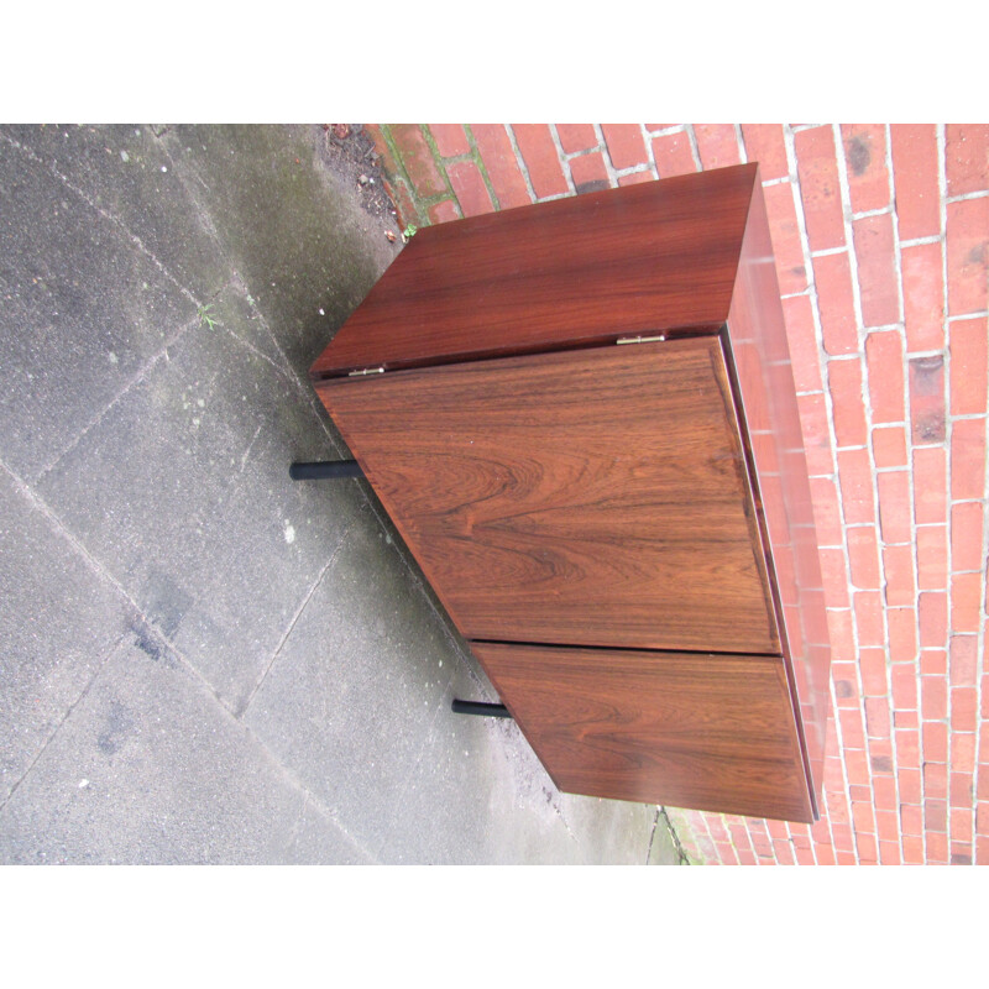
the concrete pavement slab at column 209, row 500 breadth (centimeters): 61
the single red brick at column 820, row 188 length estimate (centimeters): 21
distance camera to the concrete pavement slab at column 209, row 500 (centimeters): 178
